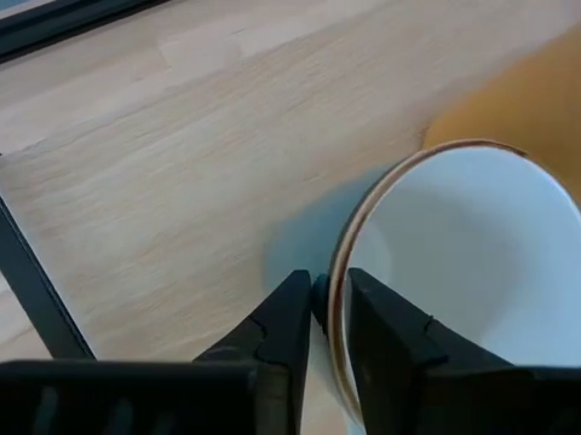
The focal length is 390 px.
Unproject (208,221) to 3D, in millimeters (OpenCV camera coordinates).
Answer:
(-42, 2, 199)

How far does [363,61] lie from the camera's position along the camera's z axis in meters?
0.23

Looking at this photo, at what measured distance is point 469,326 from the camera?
0.16 metres

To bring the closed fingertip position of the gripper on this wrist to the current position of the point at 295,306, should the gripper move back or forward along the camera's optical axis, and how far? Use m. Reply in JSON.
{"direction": "back", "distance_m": 0.029}

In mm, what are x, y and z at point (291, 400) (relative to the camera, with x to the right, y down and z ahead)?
(0, 28, 59)

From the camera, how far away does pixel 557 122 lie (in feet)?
0.45

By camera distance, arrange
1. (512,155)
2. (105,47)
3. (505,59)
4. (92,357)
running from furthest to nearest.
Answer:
(105,47)
(505,59)
(92,357)
(512,155)

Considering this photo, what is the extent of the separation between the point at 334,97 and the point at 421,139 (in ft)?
0.20

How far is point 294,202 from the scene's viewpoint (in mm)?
212

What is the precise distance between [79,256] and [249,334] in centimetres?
14.6

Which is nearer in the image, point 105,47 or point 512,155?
point 512,155

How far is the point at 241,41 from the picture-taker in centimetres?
34.7

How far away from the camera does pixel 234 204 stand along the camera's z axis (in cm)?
20.3

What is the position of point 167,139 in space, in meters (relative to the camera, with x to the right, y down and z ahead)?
(-0.061, -0.039, 0.195)

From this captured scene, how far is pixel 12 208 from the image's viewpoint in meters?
0.17

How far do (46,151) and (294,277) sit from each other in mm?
146

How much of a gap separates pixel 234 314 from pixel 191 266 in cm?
3.3

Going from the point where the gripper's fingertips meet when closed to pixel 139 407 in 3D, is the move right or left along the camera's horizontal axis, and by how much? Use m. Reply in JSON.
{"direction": "left", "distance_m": 0.024}

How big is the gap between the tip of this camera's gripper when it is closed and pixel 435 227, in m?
0.07

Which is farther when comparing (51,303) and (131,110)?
(131,110)

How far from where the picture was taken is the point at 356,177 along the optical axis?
223 millimetres

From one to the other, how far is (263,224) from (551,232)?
0.13m

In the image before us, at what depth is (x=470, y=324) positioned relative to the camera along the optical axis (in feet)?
0.53

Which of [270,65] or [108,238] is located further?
[270,65]

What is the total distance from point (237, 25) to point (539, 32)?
0.23 meters

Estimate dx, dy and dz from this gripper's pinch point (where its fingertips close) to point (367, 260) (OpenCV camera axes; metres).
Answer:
(0.025, 0.000, 0.072)

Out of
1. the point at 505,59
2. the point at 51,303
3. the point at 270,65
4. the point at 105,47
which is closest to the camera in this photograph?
the point at 51,303
